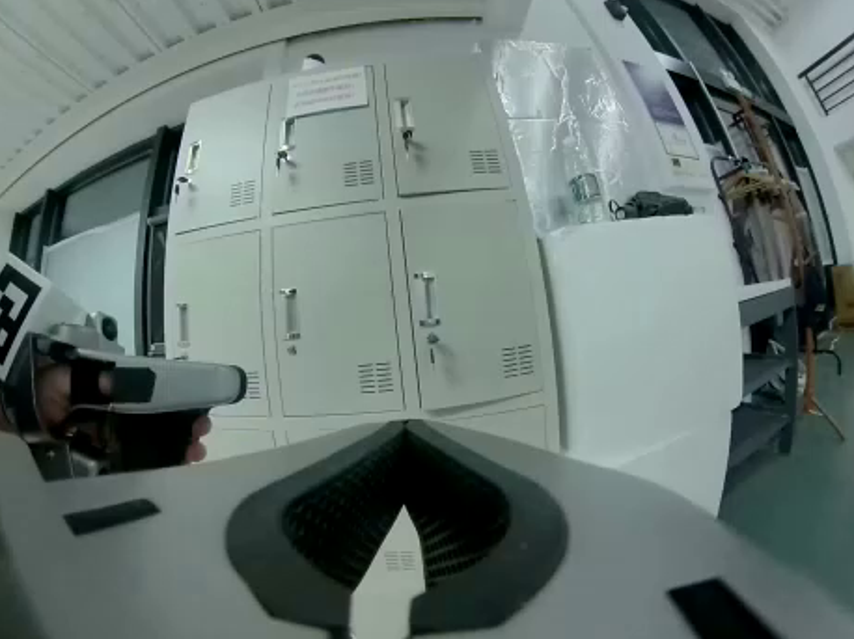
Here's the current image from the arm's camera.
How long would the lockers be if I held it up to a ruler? 16.1 inches or so.
